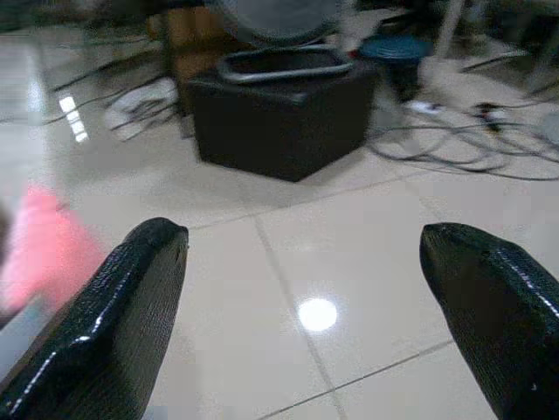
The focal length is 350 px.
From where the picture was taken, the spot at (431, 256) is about 10 centimetres away.
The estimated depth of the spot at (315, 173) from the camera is 114 centimetres.
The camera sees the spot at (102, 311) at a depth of 6 centimetres.
